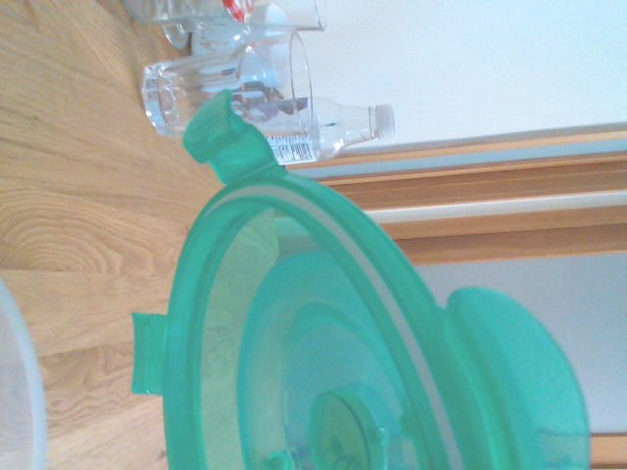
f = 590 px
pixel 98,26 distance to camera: 17.3 in
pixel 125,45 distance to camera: 19.0 in
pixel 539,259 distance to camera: 72.3 in
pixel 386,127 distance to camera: 24.0 in
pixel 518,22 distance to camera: 30.3 in
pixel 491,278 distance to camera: 73.6 in
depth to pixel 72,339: 15.3 in
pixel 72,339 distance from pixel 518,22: 25.9 in
